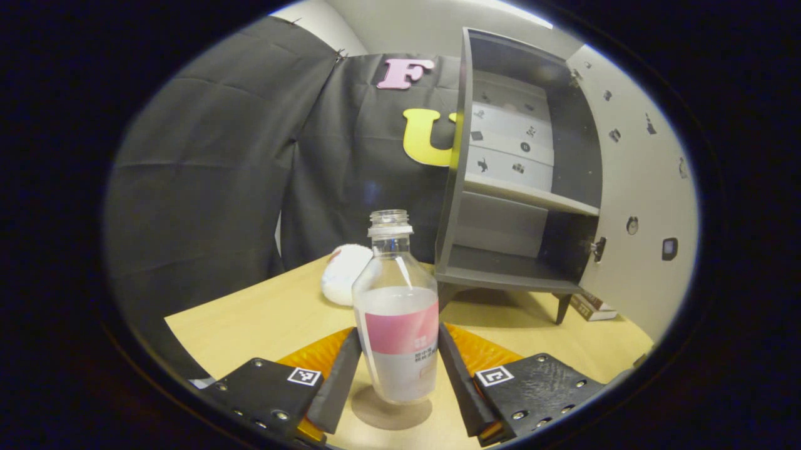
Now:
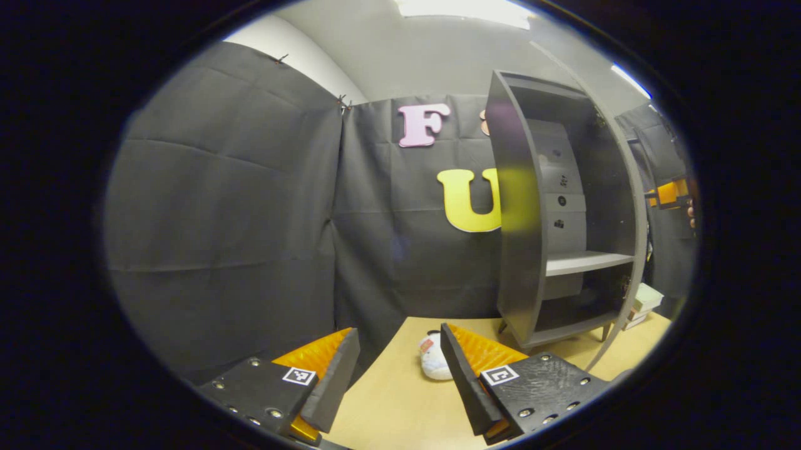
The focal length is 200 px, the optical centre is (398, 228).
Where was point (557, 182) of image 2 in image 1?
[523, 130]
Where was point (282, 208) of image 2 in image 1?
[253, 124]
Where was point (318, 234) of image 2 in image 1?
[281, 153]
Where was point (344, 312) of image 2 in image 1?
[288, 230]
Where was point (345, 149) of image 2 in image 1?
[327, 87]
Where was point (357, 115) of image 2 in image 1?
[348, 63]
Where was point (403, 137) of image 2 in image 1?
[382, 81]
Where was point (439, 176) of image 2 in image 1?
[405, 112]
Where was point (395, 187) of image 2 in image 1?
[361, 118]
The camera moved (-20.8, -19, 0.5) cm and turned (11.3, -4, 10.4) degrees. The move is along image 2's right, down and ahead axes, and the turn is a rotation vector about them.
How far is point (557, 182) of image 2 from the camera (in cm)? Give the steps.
In image 1: (523, 130)
Lens distortion: too large to triangulate
Estimated depth: about 60.3 cm
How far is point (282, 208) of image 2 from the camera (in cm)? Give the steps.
In image 1: (253, 124)
Lens distortion: too large to triangulate
Estimated depth: about 74.8 cm
